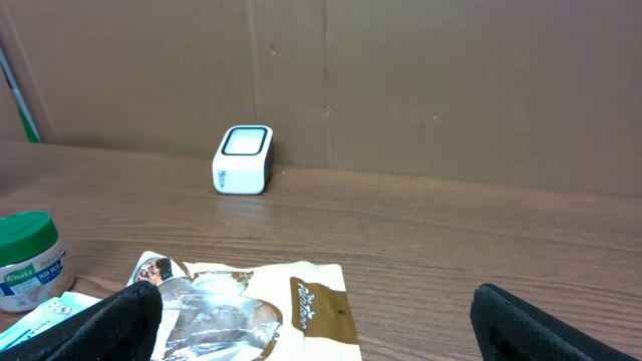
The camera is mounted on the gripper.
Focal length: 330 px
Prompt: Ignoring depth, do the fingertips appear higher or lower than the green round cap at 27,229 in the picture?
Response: lower

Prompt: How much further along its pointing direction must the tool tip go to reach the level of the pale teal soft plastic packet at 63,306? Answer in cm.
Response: 15.4 cm

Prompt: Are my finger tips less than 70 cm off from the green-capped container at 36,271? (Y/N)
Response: Y

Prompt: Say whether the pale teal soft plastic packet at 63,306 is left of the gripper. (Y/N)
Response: Y

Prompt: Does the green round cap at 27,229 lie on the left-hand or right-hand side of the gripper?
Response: left

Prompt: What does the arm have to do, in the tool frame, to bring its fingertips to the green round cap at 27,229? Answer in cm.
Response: left by 29.1 cm; down by 10.7 cm; forward by 19.7 cm

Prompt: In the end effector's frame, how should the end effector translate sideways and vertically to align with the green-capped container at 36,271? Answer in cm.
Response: left by 28.2 cm; down by 14.6 cm

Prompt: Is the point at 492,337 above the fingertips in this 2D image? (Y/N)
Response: N

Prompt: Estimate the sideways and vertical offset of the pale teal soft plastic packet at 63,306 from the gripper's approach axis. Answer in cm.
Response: left by 24.2 cm; down by 16.5 cm

